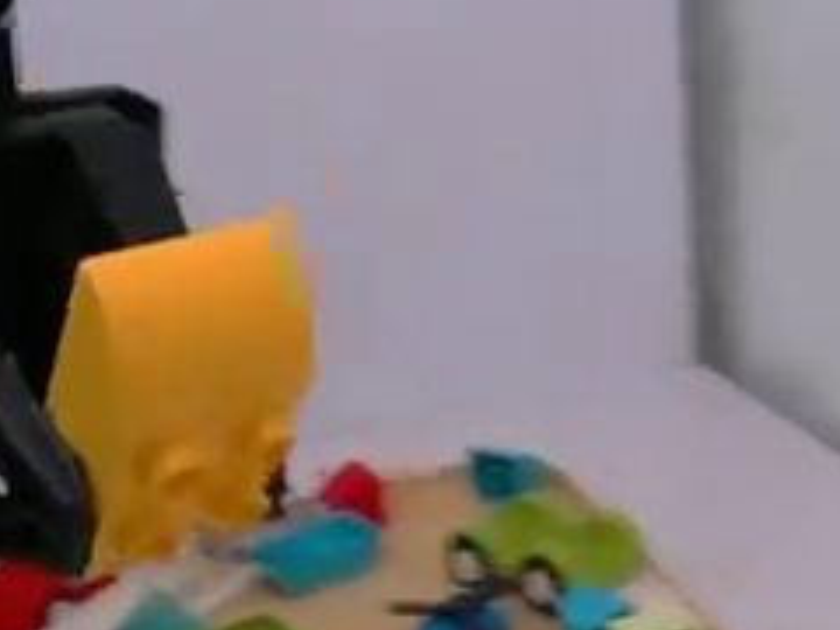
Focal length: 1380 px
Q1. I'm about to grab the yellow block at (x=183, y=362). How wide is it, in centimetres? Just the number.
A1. 4.0

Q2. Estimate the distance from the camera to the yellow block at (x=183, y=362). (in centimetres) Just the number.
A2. 18.8

